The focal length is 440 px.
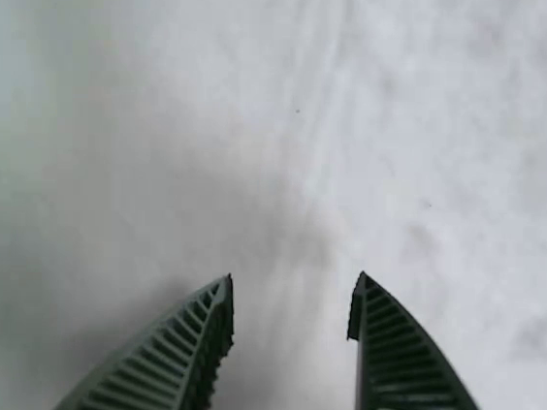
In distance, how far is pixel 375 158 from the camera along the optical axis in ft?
0.40

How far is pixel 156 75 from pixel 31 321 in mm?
90

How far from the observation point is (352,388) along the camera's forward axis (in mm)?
137

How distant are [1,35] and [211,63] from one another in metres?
0.06

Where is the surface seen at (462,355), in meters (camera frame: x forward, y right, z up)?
(0.131, 0.054, -0.043)

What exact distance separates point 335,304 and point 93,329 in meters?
0.08

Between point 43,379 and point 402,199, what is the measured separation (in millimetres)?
130

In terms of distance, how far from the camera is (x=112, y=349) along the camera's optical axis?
5.56 inches

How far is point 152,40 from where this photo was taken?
0.398 ft

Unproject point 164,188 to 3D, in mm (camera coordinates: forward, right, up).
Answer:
(129, -32, 5)

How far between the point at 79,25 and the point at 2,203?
60 millimetres

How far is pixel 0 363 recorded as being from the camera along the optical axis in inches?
5.73

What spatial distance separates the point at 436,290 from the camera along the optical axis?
0.13m

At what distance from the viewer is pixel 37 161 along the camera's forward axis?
131mm

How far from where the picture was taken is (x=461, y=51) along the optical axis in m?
0.12

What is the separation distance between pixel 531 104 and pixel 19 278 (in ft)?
0.52

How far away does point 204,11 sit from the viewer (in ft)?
0.39

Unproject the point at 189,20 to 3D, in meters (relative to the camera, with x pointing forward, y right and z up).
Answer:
(0.120, -0.023, 0.050)
